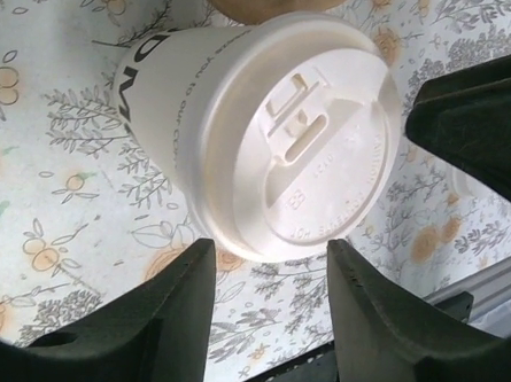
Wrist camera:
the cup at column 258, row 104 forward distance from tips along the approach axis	2.8cm
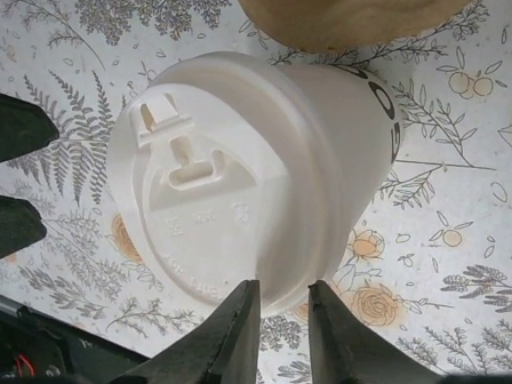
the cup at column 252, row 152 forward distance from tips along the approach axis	2.2cm
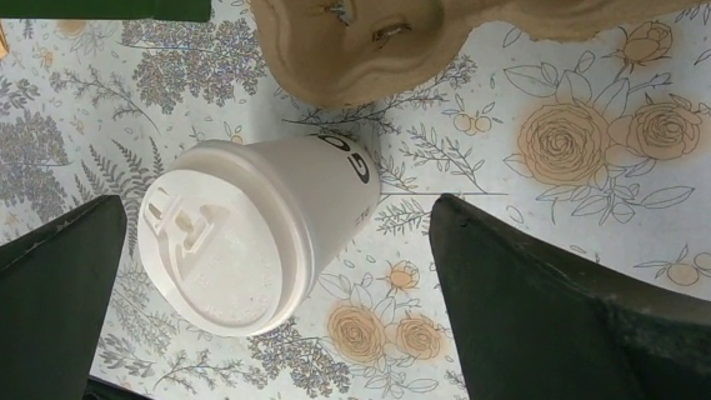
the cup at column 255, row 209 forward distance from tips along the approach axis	3.3cm
